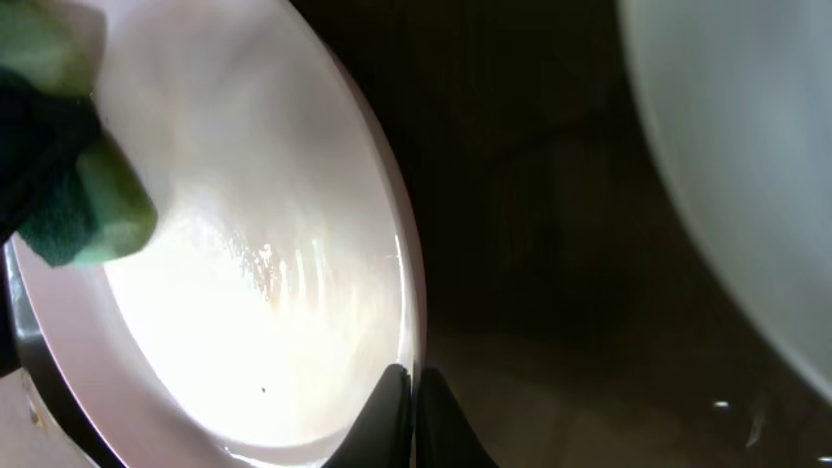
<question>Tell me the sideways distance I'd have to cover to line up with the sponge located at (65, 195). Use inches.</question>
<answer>Roughly 4.8 inches to the left for the sponge located at (65, 195).</answer>
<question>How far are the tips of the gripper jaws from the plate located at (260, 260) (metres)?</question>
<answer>I'd put it at 0.063 metres.</answer>
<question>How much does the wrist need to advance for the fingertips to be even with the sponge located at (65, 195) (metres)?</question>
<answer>0.065 metres.</answer>
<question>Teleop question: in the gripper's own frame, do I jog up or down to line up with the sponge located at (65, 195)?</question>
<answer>In the gripper's own frame, pointing straight at the sponge located at (65, 195) requires the gripper to move up.</answer>
